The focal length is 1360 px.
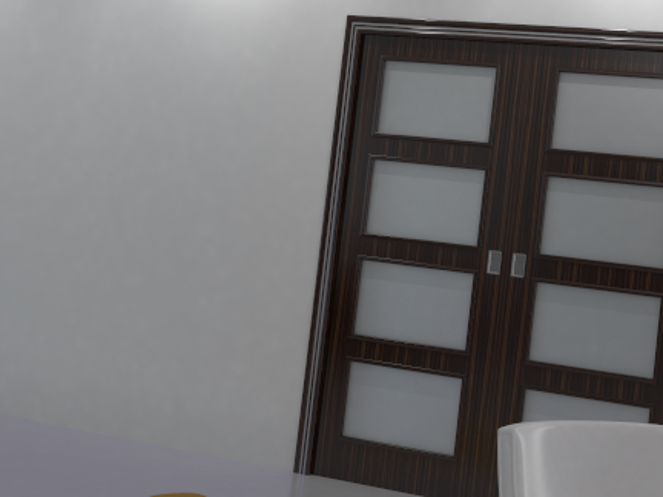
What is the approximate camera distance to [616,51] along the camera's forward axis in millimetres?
5588

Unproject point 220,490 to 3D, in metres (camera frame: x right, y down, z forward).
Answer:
(-0.44, 0.97, 5.70)

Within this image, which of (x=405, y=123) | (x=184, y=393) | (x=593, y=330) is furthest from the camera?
(x=184, y=393)

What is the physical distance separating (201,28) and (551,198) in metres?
1.92

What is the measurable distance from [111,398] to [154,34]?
68.5 inches

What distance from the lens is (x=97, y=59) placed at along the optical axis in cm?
674

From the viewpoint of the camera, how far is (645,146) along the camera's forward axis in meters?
5.55

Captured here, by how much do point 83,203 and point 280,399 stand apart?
142 cm

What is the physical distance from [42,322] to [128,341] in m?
0.50

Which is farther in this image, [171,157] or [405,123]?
[171,157]

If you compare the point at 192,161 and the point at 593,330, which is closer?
the point at 593,330

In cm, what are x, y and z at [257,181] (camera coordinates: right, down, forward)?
(-34, -31, 632)

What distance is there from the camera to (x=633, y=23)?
18.2 ft

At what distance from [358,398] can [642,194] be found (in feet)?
5.12

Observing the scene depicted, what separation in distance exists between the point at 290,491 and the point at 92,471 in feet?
2.68

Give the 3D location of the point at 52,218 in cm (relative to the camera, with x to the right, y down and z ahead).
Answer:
(-135, -15, 683)

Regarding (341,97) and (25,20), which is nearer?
(341,97)

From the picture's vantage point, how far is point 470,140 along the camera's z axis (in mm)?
5895

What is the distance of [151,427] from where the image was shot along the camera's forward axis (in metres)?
6.54

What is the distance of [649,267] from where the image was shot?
551 cm

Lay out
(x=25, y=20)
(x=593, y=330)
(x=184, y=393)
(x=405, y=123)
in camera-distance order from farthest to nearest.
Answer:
(x=25, y=20) > (x=184, y=393) > (x=405, y=123) > (x=593, y=330)

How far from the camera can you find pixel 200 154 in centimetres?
646

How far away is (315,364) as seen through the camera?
6158mm
